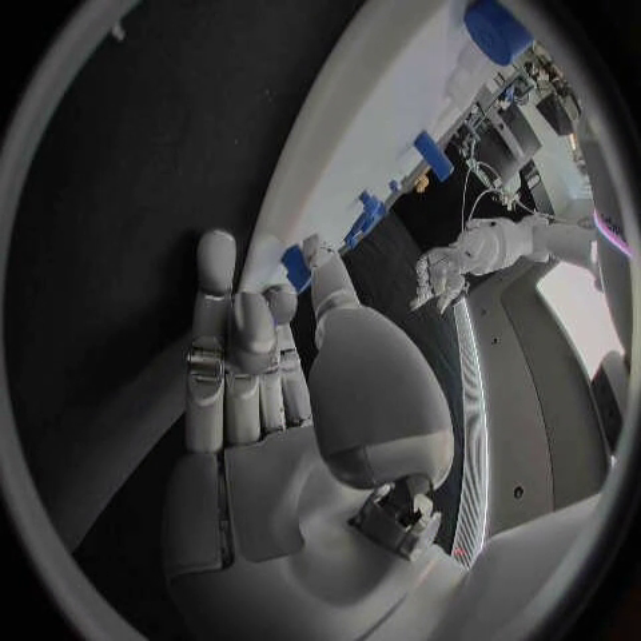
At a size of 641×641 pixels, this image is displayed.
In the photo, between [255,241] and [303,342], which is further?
[303,342]

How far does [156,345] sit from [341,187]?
114 millimetres

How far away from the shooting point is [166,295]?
0.190ft

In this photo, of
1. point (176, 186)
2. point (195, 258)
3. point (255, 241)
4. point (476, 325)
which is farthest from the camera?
point (476, 325)

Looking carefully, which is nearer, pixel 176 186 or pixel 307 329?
pixel 176 186

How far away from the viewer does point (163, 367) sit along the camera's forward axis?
89 millimetres

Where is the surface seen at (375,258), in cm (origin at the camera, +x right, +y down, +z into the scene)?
(48.3, -39.4, 135.6)

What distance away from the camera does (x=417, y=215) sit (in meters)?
2.489

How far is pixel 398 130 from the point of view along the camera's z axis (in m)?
0.069

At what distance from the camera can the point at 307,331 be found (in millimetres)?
723

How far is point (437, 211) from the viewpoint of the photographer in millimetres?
2326

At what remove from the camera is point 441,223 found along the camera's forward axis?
2.357 m

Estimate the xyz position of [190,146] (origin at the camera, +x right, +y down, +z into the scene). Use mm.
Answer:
(-30, -33, 29)

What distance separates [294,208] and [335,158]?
0.023m

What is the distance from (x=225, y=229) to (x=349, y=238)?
24.9 centimetres

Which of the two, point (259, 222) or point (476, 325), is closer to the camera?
point (259, 222)

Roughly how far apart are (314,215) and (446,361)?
2014 mm

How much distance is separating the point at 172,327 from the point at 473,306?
3.252m

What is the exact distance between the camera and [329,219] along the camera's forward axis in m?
0.113

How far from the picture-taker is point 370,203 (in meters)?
0.114

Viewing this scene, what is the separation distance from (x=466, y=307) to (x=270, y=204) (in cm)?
326.8

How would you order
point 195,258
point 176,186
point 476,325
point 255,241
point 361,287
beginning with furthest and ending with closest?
point 476,325 > point 361,287 > point 255,241 > point 195,258 > point 176,186

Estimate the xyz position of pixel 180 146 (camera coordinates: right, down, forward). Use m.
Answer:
(-0.031, -0.032, 0.027)
